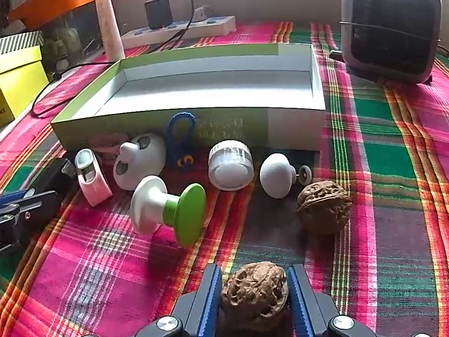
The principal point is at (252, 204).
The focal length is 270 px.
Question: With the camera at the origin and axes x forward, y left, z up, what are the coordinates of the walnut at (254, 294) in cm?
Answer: (9.8, -0.1, -3.4)

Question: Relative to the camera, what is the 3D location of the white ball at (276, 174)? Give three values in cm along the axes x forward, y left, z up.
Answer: (14.9, -1.4, 1.7)

